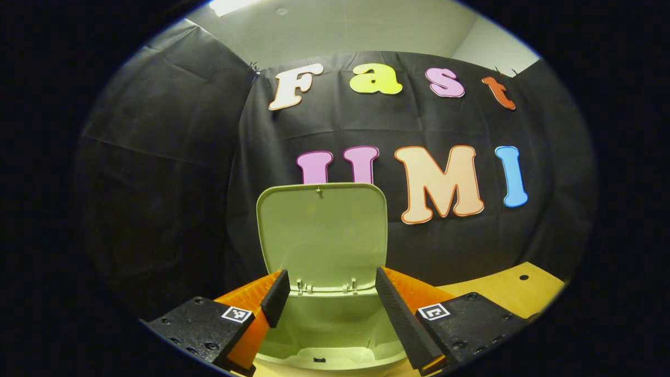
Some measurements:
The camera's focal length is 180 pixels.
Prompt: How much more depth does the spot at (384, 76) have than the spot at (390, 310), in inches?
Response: Close to 21.7 inches.

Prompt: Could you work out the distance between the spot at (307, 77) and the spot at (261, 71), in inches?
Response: About 14.1 inches, straight-line.

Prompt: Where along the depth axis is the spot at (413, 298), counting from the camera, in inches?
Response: I'd say 3.3 inches.

